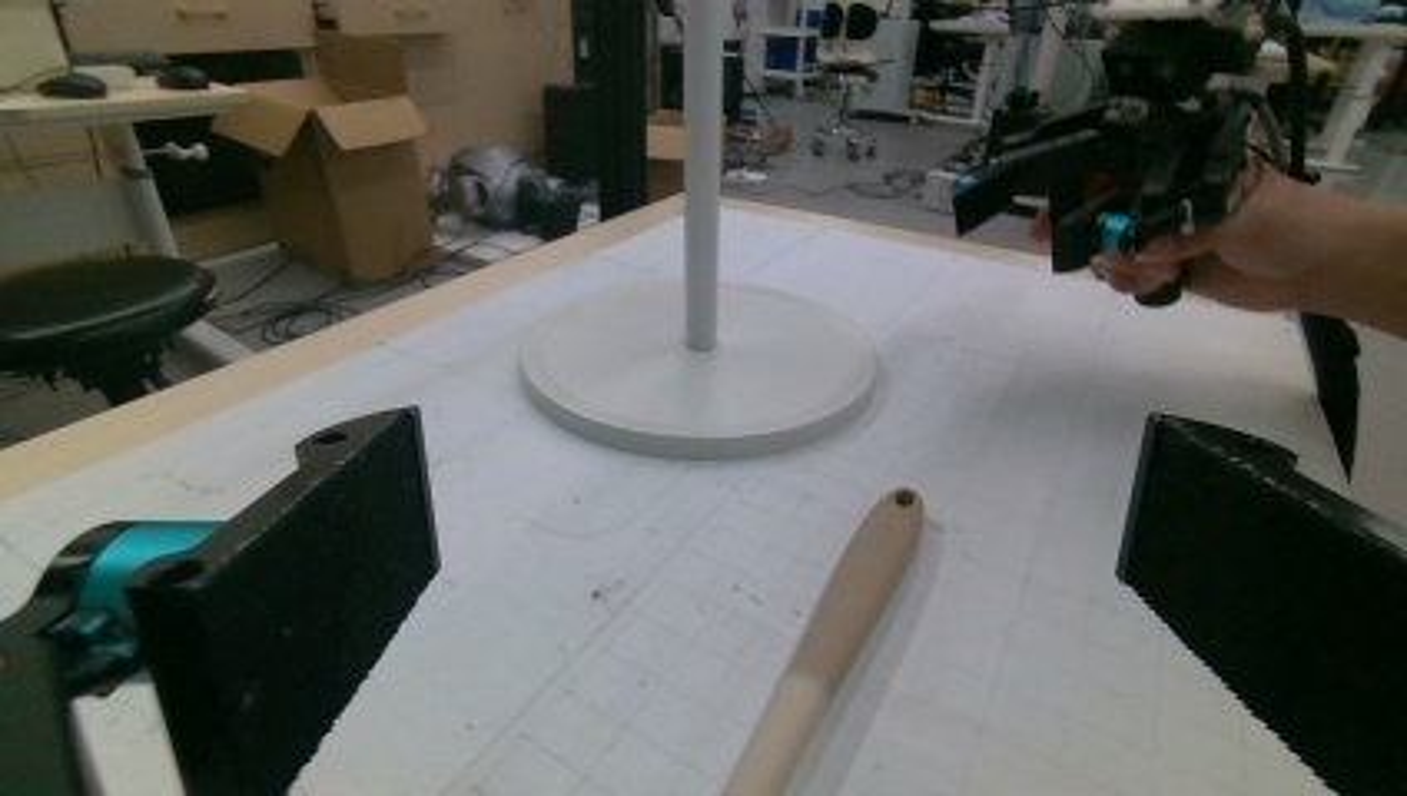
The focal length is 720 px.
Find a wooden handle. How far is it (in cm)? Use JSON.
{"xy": [867, 575], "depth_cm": 26.3}
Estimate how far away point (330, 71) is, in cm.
222.9
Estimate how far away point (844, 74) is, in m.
3.88
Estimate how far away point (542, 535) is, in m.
0.30
